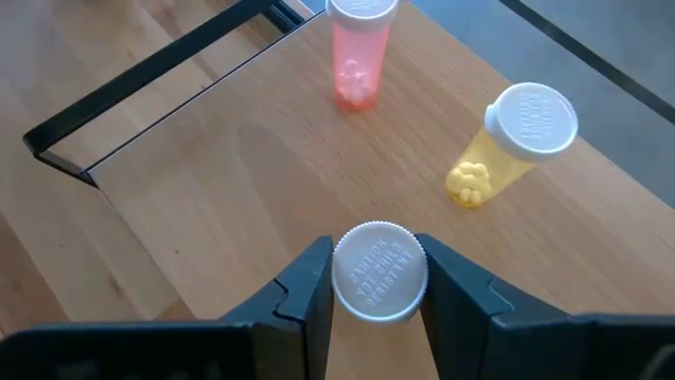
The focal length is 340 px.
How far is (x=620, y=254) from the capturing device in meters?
0.162

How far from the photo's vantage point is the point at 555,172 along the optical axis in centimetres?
17.6

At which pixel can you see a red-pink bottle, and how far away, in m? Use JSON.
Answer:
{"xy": [357, 53], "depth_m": 0.143}

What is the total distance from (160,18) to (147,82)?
0.317 metres

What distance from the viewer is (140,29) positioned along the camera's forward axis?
0.386m

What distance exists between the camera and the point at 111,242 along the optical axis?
0.302 meters

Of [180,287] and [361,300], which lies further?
[180,287]

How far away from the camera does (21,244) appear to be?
0.978 feet

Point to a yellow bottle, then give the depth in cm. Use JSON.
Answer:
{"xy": [506, 143], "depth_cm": 10.8}

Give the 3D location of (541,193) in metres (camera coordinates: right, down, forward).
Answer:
(0.100, 0.002, 0.172)

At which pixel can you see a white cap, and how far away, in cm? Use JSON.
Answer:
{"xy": [381, 271], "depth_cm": 9.0}

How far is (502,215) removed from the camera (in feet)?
0.550

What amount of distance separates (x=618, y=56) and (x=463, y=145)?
1.830 metres

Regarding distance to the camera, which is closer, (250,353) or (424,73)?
(250,353)

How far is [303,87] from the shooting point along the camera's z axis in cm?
19.0

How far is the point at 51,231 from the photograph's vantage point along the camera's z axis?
303 millimetres

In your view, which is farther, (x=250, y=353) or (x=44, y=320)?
(x=44, y=320)

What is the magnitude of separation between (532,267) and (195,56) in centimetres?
38.0

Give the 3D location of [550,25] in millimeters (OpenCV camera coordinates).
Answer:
(938, -753, 1542)

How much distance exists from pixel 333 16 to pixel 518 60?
1617 millimetres
